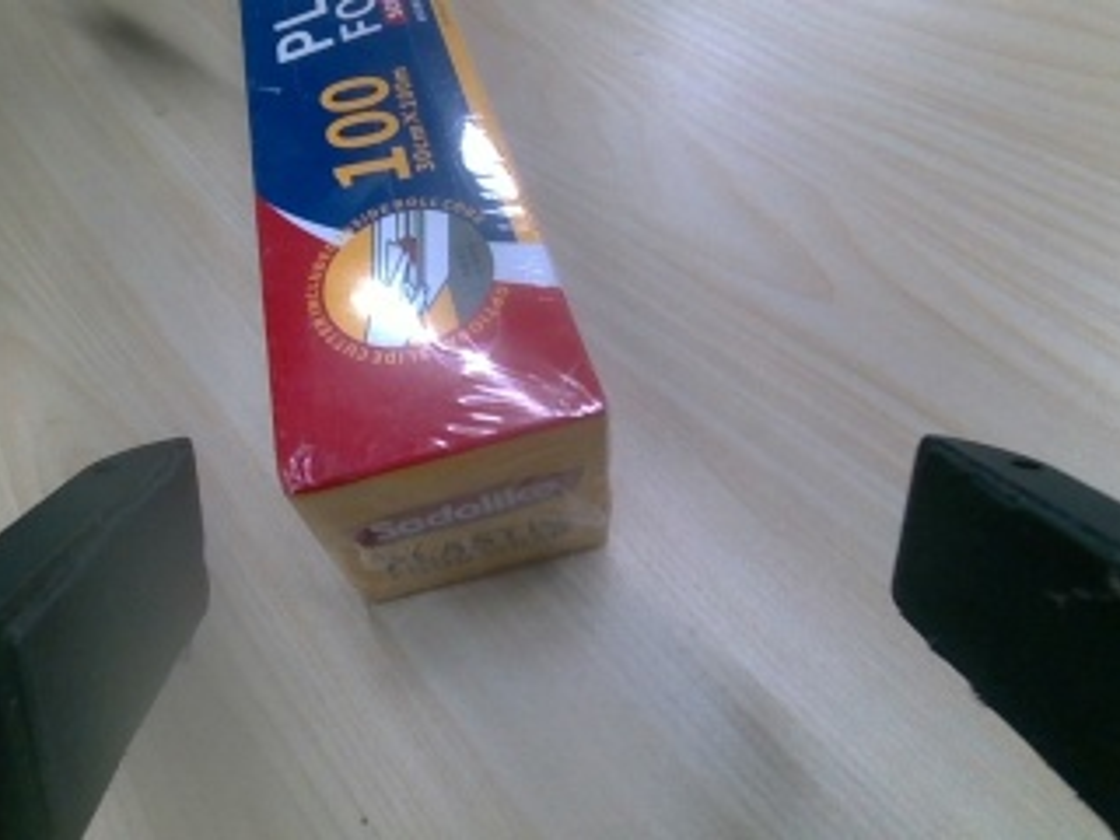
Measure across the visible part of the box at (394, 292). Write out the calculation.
Real size ≈ 5.0 cm
Opposite edges: (264, 303), (553, 279)
Size in pixels = √((553 - 264)² + (303 - 279)²) = 290 px
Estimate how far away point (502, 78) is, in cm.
24.7
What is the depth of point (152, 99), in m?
0.262
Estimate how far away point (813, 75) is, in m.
0.231
